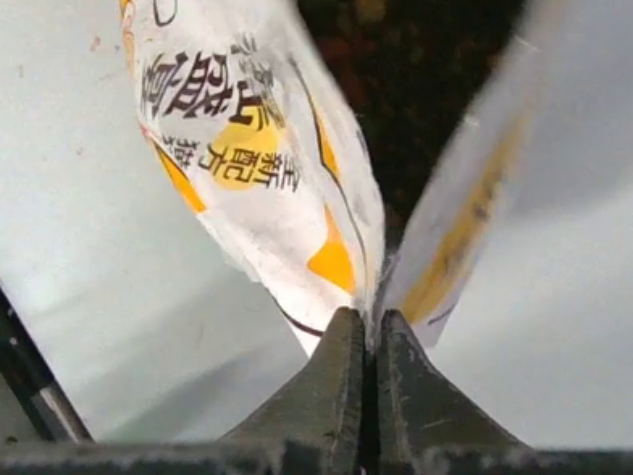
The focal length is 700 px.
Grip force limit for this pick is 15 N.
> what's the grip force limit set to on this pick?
15 N
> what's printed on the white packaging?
Chinese characters and orange-yellow patches
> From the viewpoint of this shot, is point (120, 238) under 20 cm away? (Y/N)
N.
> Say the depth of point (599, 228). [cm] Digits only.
41.5
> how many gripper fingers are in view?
There are two gripper fingers.
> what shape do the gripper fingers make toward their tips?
tapered, narrowing to a point
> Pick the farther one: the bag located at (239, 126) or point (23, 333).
point (23, 333)
